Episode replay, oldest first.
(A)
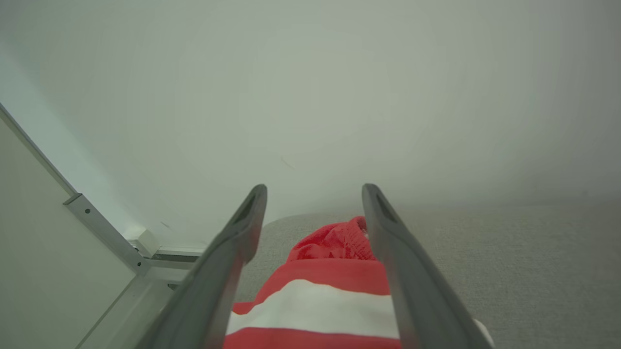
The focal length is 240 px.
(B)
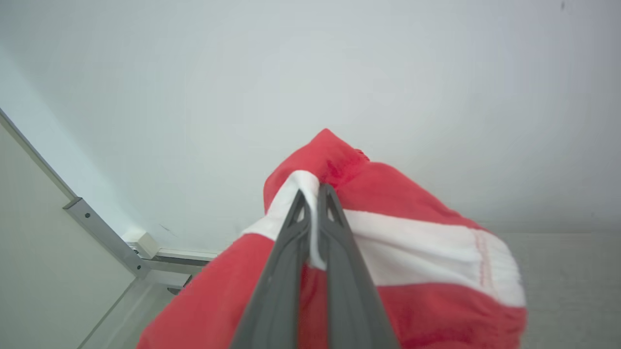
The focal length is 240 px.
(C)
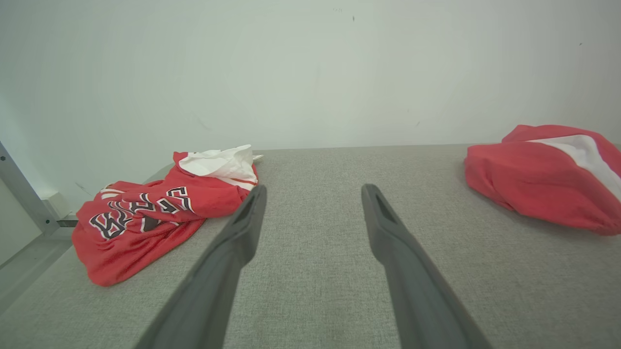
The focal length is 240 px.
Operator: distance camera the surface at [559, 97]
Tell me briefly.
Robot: It's roughly 61.1 cm from the lens.
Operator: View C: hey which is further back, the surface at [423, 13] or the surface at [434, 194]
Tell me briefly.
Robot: The surface at [423, 13], by depth.
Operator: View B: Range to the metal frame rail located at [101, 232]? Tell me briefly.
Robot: That's 64.8 cm.
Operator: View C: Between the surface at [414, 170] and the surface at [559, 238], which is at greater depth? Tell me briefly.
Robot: The surface at [414, 170] sits farther back.
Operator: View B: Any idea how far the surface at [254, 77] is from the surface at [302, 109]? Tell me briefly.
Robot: About 9.5 cm, straight-line.
